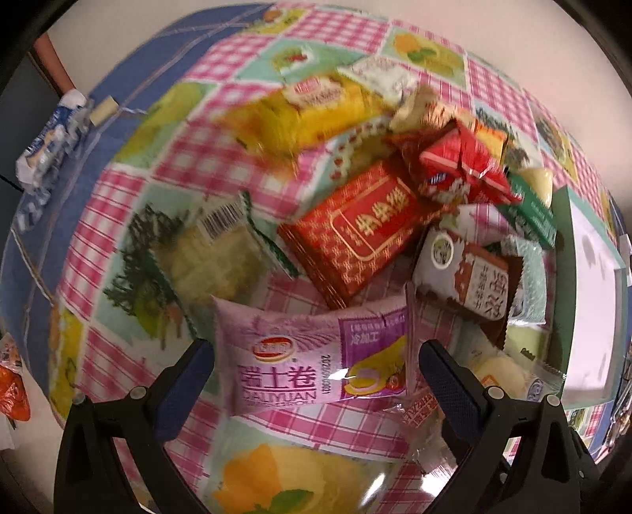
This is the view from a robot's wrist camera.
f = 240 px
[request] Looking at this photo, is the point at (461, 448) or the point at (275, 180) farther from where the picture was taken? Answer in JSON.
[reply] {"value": "point at (275, 180)"}
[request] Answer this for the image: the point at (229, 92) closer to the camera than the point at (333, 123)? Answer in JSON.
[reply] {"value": false}
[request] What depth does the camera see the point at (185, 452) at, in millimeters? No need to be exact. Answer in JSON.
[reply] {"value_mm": 112}
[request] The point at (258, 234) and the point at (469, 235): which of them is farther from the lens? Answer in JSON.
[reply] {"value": "point at (469, 235)"}
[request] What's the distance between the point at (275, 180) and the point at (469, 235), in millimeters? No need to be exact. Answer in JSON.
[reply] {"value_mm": 144}
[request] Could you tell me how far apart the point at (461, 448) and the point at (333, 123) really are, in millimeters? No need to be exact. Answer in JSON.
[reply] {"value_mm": 182}
